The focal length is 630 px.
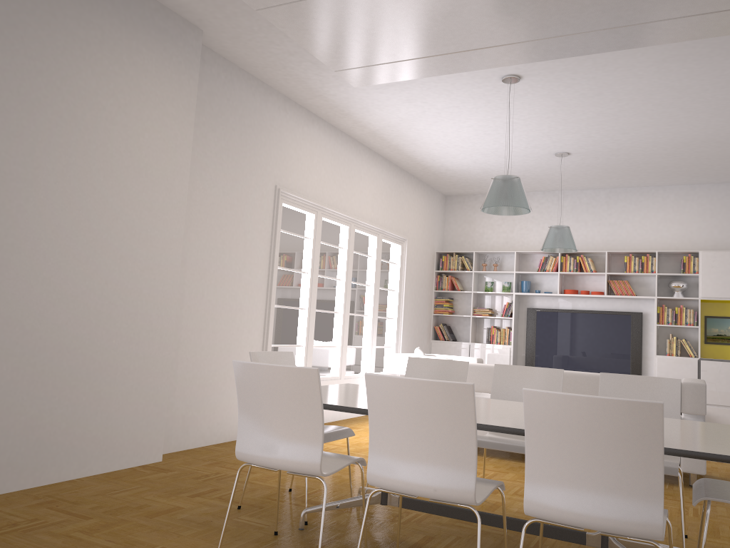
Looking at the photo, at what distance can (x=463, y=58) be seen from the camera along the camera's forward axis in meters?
5.10

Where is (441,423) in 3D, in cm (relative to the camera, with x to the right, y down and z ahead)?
(30, 64, 250)

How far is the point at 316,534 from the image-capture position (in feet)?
11.1

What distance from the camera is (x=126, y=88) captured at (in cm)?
457

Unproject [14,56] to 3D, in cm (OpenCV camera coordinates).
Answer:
(-212, -124, 382)

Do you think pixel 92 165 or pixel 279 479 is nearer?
pixel 279 479

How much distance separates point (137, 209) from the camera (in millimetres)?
4665

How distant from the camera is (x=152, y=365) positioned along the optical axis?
15.8ft

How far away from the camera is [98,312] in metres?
4.37

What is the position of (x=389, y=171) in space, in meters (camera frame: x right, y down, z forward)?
(0.35, -1.26, 8.92)

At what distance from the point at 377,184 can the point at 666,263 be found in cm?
435

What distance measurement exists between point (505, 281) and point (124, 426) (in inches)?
273

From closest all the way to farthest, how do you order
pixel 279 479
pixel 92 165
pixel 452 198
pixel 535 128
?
pixel 279 479
pixel 92 165
pixel 535 128
pixel 452 198

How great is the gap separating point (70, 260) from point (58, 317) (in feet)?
1.24

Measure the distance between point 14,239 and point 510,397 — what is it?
3328mm

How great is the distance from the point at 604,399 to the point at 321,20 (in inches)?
137

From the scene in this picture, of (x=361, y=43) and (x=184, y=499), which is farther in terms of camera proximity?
(x=361, y=43)

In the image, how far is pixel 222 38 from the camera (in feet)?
17.7

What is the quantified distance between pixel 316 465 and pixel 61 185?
2.61 m

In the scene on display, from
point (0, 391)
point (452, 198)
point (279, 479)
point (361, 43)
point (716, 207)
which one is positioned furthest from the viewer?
point (452, 198)

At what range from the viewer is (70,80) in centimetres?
417

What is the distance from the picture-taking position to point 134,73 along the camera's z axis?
4636mm

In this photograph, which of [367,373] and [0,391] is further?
[0,391]
